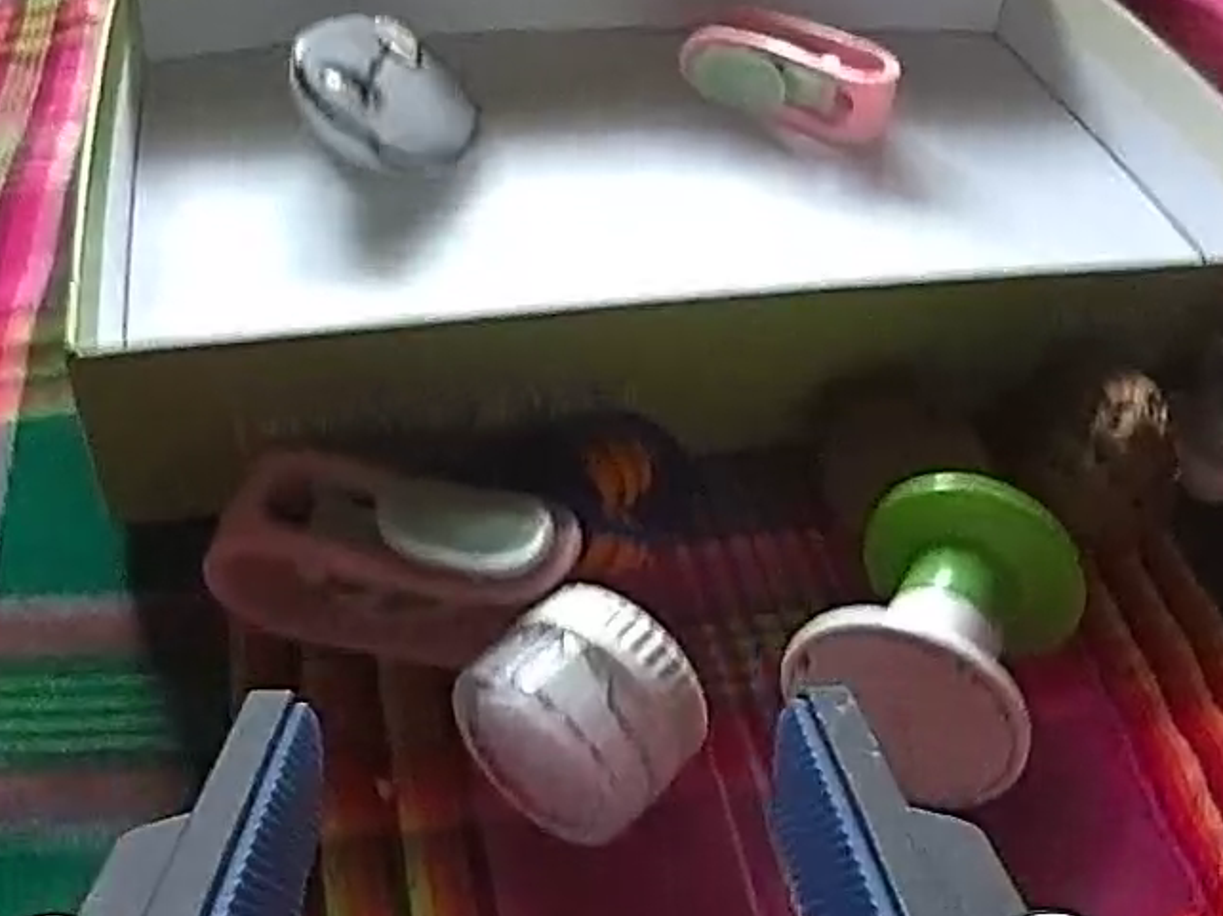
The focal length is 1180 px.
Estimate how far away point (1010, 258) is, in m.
0.236
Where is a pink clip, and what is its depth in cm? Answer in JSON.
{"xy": [783, 75], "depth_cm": 25.7}
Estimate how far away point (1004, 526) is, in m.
0.147
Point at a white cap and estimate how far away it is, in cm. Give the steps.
Position in the image: (581, 709)
Opposite edges: (500, 797), (666, 631)
Apparent size = √((666 − 500)² + (797 − 631)²) = 235 px
Actual size ≈ 2.8 cm
Depth = focal length × actual size ÷ apparent size = 1180 × 2.8 ÷ 235 = 14.1 cm
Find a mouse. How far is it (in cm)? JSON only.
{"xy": [381, 90], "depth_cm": 22.6}
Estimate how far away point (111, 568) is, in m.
0.166
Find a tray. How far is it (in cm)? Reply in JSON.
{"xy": [1197, 162], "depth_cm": 24.3}
